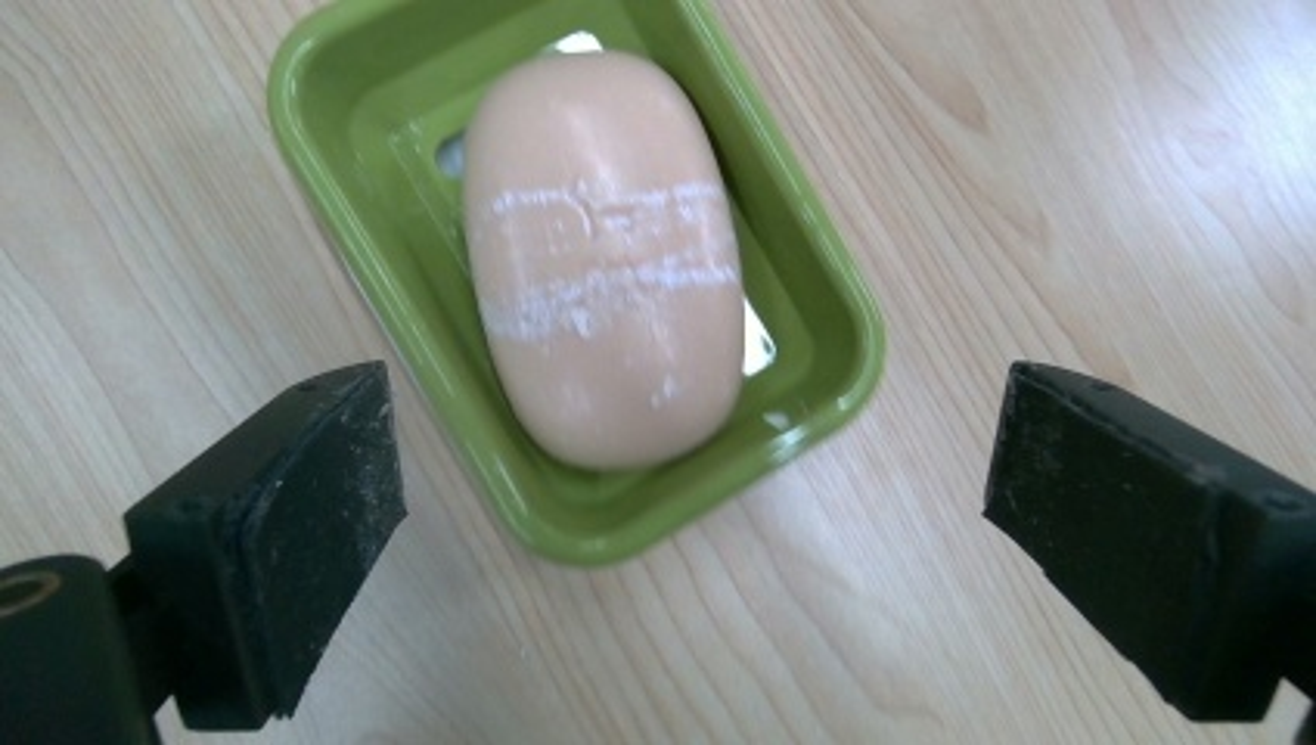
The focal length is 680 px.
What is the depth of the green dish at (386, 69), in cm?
14.0
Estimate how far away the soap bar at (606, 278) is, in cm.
13.7
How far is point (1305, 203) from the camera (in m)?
0.195
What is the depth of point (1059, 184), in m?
0.188
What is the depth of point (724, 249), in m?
0.131
